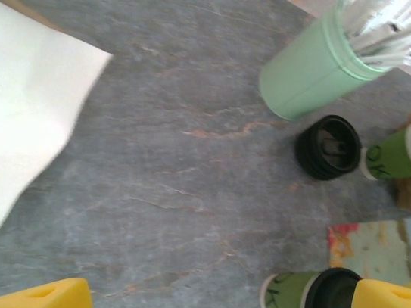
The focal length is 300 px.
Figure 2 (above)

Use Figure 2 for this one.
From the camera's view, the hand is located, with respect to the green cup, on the left.
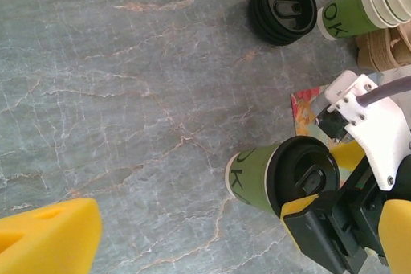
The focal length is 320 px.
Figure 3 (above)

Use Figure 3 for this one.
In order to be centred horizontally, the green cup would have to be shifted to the left.
